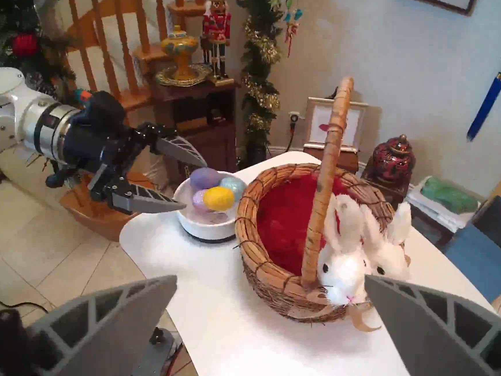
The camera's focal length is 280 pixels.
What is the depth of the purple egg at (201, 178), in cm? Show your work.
True span ≈ 6.1 cm
Endpoints: (189, 181), (223, 174)
Span in pixels = sqrt((223 - 189)^2 + (181 - 174)^2) = 35 px
Distance from the camera = focal length * true span / span in pixels = 280 * 6.1 / 35 = 48.8 cm
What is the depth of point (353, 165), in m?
1.463
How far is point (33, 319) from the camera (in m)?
1.071
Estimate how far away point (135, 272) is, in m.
1.306
